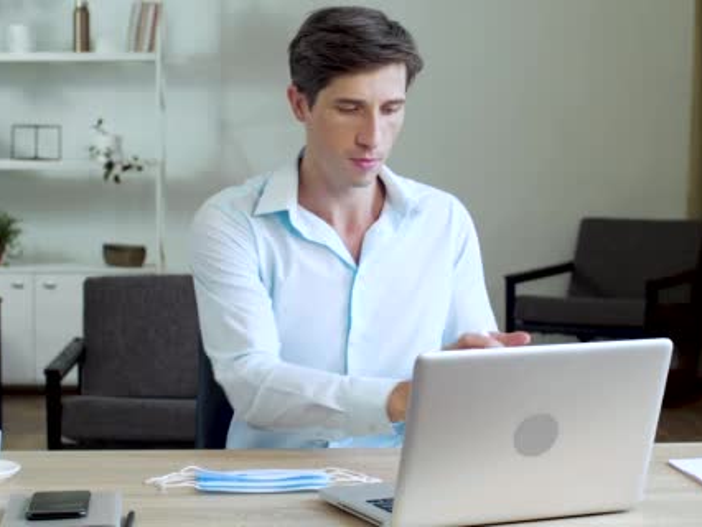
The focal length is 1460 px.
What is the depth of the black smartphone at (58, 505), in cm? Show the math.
Edges: (27, 506), (89, 505)
Actual size parallel to the image plane ~ 7.5 cm
Apparent size = sqrt((89 - 27)**2 + (506 - 505)**2) = 62 px
Depth = focal length * actual size / apparent size = 1460 * 7.5 / 62 = 176.6 cm
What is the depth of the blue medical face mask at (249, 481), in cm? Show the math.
Edges: (147, 479), (381, 481)
Actual size parallel to the image plane ~ 30.7 cm
Apparent size = sqrt((381 - 147)**2 + (481 - 479)**2) = 234 px
Depth = focal length * actual size / apparent size = 1460 * 30.7 / 234 = 191.5 cm
